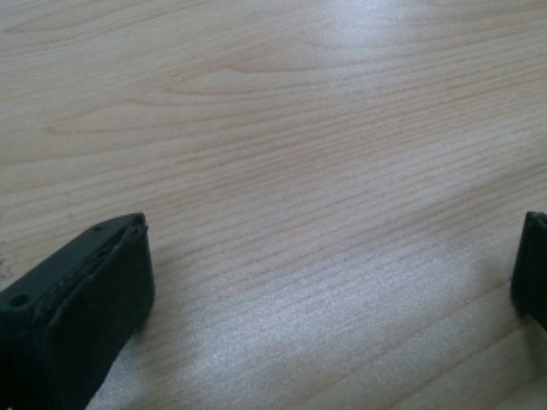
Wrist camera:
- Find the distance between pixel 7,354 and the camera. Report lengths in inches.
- About 2.2 in
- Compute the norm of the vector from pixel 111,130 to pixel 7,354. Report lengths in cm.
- About 8.4 cm
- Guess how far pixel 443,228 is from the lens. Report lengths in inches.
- About 4.1 in
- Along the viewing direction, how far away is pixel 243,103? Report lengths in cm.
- About 12.7 cm
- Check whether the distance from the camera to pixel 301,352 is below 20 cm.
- Yep
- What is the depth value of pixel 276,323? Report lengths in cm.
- About 9.5 cm
